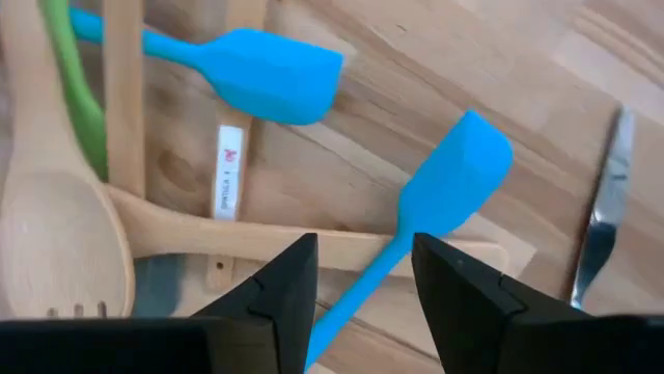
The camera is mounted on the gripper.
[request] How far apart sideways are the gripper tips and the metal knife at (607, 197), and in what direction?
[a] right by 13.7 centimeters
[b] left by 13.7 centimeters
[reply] [a] right by 13.7 centimeters
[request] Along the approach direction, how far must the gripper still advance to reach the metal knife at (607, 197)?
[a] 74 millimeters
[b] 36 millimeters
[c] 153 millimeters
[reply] [a] 74 millimeters
